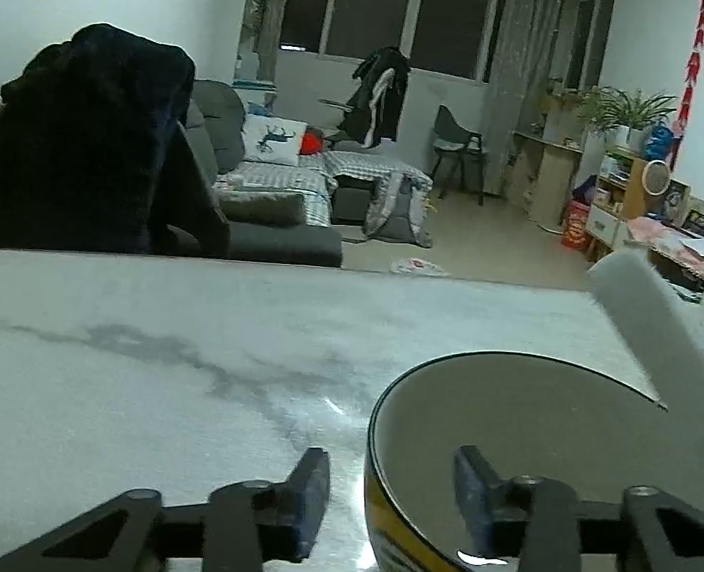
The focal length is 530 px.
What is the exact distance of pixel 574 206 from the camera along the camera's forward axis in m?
3.659

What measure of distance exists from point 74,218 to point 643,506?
3.193ft

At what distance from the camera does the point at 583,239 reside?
355.1cm

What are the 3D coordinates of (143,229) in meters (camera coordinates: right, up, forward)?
(-0.389, 0.110, 0.928)

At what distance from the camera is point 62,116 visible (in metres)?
0.816

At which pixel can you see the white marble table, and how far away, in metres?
(121, 356), 0.279 metres

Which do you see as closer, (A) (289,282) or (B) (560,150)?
(A) (289,282)

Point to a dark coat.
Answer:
(99, 143)

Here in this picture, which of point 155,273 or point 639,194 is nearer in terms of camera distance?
point 155,273

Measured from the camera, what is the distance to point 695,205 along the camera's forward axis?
2.641 m

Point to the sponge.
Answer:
(688, 385)

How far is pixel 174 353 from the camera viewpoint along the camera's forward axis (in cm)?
28.9

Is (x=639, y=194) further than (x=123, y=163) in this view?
Yes

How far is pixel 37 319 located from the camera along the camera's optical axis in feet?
0.987

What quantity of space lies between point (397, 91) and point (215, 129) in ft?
5.548

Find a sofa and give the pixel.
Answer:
(277, 193)

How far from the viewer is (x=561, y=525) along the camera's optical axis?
0.078 meters

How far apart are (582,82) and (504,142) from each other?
0.933 meters

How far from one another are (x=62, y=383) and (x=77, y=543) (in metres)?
0.200

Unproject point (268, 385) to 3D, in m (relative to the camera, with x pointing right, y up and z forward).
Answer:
(-0.044, -0.052, 0.273)

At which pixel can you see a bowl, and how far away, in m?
(518, 413), 0.179 m

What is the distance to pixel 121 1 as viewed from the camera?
1.505 m
